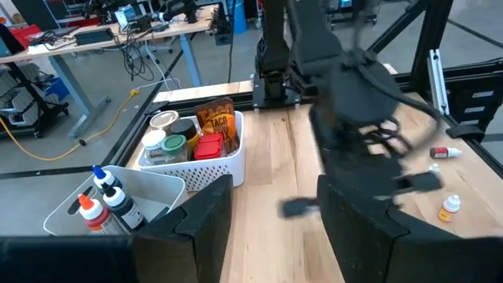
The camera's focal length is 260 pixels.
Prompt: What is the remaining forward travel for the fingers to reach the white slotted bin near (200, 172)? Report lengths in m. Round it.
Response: 0.31 metres

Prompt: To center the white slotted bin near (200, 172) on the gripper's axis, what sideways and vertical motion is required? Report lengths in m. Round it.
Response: left: 0.11 metres, down: 0.15 metres

